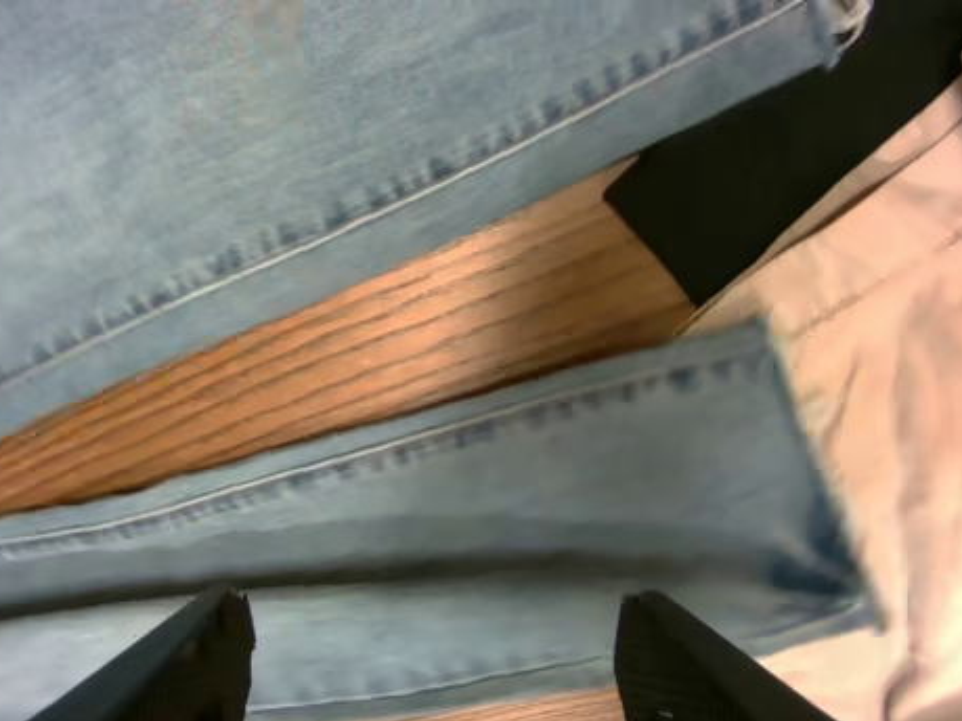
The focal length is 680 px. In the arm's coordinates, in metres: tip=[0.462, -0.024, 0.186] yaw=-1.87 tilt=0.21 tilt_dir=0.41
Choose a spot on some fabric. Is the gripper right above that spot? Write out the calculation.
Fabric: at (933, 302)
Where the gripper would land: (498, 334)
Offset right in the image ≈ 0.148 m
Offset up in the image ≈ 0.022 m
Image right, in the arm's axes = (cos(yaw), sin(yaw)) = (cos(-1.87), sin(-1.87)) = (-0.295, -0.956)
Image up, in the arm's axes = (-sin(yaw), cos(yaw)) = (0.956, -0.295)
Move = offset right × image right + offset up × image up = 0.148 × (-0.295, -0.956) + 0.022 × (0.956, -0.295) = (-0.023, -0.148) m
Target = tip + move = (0.462, -0.024) + (-0.023, -0.148) = (0.439, -0.172) m
Distance to move = √((-0.023)² + (-0.148)²) = 0.150 m
Lined up (within 0.02 m)? 0.150 ≥ 0.02, so no
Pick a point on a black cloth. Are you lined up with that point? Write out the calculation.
Black cloth: at (715, 189)
Where the gripper would land: (498, 334)
Offset right in the image ≈ 0.077 m
Offset up in the image ≈ 0.058 m
Image right, in the arm's axes = (cos(yaw), sin(yaw)) = (cos(-1.87), sin(-1.87)) = (-0.295, -0.956)
Image up, in the arm's axes = (-sin(yaw), cos(yaw)) = (0.956, -0.295)
Move = offset right × image right + offset up × image up = 0.077 × (-0.295, -0.956) + 0.058 × (0.956, -0.295) = (0.033, -0.091) m
Target = tip + move = (0.462, -0.024) + (0.033, -0.091) = (0.495, -0.115) m
Distance to move = √(0.033² + (-0.091)²) = 0.097 m
Lined up (within 0.02 m)? 0.097 ≥ 0.02, so no
